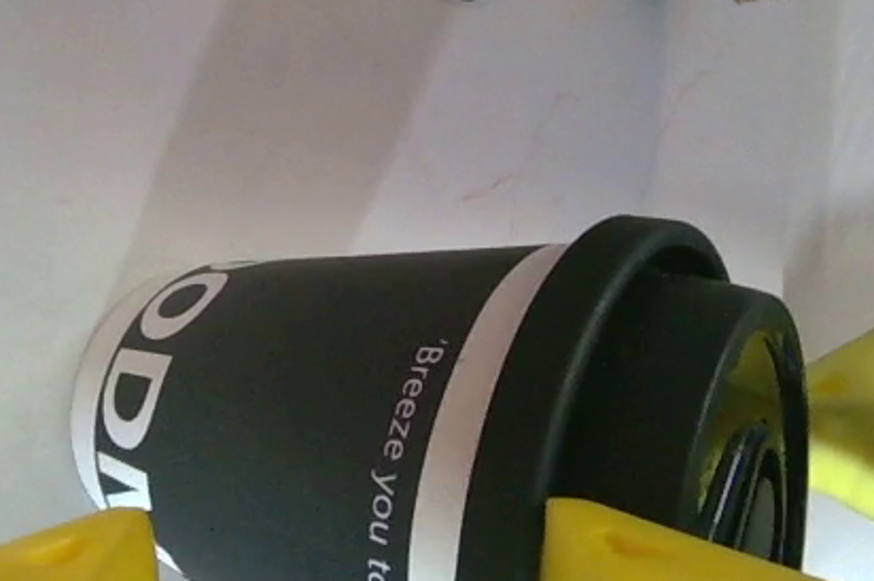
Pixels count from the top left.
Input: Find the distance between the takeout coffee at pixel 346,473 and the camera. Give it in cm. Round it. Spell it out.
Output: eleven centimetres
